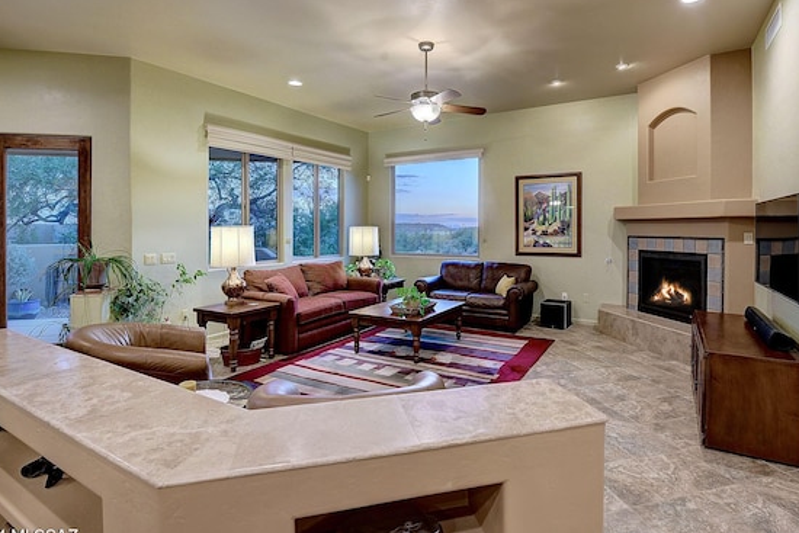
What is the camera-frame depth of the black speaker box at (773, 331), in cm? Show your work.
Edge pixels: (745, 309), (792, 350)
Actual size across the line of sight ≈ 40.2 cm
Size in pixels = √((792 - 745)² + (350 - 309)²) = 62 px
Focal length ≈ 450 px
Distance from the camera = focal length × actual size / size in pixels = 450 × 40.2 / 62 = 291.8 cm
